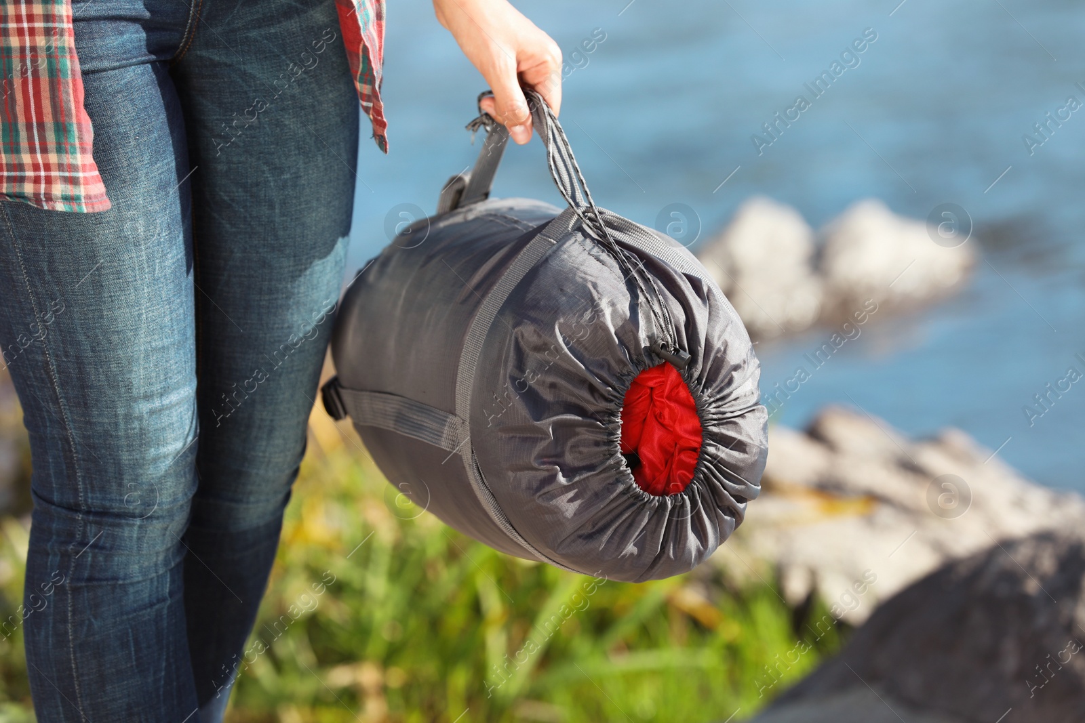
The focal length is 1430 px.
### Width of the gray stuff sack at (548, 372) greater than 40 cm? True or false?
False

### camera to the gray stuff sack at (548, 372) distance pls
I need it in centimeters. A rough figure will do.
96 cm

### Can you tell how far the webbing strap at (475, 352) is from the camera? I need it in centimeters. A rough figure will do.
100 cm

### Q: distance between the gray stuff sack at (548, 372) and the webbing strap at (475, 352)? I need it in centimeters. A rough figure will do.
7 cm

